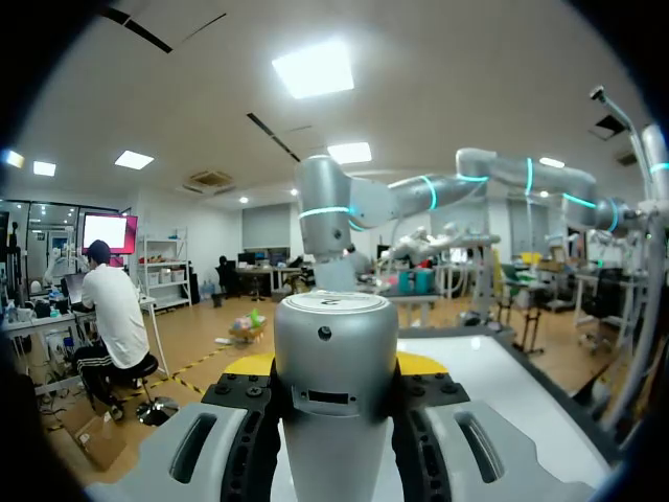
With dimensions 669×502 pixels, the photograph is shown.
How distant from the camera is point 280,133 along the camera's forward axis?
2474 mm

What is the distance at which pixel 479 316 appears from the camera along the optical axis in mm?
1998

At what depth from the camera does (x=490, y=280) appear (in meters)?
1.950

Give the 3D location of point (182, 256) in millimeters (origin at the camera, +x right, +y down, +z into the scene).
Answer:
(-3536, -48, 4065)

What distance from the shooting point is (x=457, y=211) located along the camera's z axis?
14.593 feet

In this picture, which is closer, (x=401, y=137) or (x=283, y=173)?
(x=401, y=137)

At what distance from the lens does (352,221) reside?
0.459m

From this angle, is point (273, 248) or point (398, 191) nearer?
point (398, 191)

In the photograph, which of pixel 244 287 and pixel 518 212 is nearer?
pixel 518 212

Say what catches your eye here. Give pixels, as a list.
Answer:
- probe (335, 346)

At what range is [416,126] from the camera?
232.7cm

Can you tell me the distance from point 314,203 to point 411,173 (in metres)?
4.027

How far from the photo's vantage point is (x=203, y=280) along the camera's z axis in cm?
459.5

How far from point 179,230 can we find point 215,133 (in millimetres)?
2862

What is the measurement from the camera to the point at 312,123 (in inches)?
92.05

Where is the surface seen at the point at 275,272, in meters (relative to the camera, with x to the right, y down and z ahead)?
(-1.581, 0.333, 5.265)

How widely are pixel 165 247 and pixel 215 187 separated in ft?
5.605

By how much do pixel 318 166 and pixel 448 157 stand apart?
3604mm
